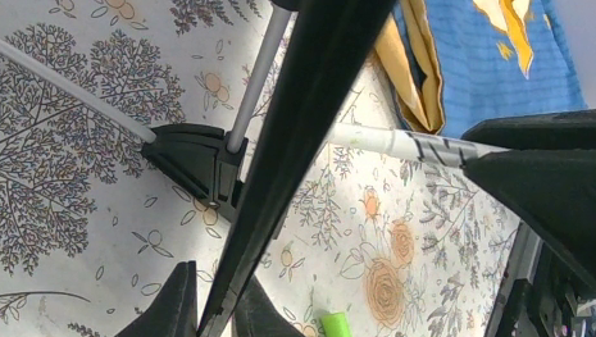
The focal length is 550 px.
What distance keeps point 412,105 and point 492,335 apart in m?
0.19

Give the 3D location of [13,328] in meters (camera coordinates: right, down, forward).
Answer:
(-0.093, 0.053, 0.167)

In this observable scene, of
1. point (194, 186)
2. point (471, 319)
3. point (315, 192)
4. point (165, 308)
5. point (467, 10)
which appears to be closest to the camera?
point (165, 308)

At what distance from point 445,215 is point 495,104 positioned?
0.15 m

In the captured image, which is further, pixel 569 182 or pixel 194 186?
pixel 194 186

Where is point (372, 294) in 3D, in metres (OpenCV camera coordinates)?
(0.043, 0.074, 0.327)

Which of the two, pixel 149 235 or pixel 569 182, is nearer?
pixel 569 182

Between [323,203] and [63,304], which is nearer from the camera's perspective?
[63,304]

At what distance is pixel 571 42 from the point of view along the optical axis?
76.8cm

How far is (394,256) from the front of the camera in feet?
1.16

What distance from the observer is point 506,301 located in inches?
18.47

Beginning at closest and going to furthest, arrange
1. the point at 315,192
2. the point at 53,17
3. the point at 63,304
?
the point at 63,304 < the point at 53,17 < the point at 315,192

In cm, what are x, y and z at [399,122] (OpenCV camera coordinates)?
(6.9, -3.1, 40.0)

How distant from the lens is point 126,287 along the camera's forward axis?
20.4 cm

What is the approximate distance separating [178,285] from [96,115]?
11.9cm

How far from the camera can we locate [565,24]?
759 millimetres

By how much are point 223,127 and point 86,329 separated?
11.8 centimetres

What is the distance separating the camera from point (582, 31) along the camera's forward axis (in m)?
0.76

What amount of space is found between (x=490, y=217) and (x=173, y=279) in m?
0.41

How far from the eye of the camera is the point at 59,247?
0.613ft

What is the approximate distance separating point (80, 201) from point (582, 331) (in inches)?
20.88

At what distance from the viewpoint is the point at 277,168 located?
6.2cm

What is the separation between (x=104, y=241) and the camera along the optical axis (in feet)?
0.66
